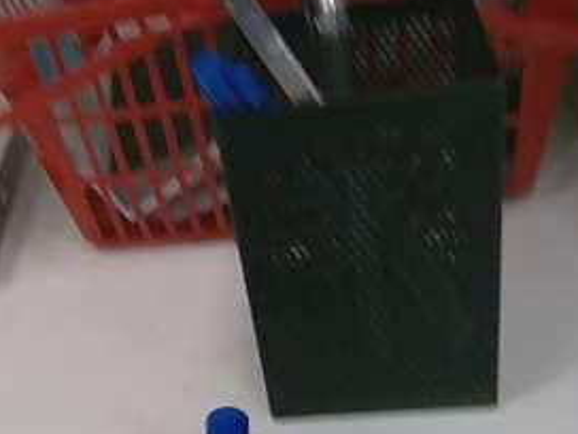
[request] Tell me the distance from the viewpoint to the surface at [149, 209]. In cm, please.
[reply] About 34.2 centimetres from the camera.
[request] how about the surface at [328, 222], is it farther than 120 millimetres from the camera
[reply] Yes
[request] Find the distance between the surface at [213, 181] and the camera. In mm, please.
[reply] 334 millimetres, roughly.
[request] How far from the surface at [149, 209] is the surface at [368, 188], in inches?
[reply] Just about 5.7 inches.
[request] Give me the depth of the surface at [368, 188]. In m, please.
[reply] Roughly 0.219 metres from the viewpoint.
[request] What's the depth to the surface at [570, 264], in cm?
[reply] The camera is 31.8 centimetres from the surface at [570, 264].
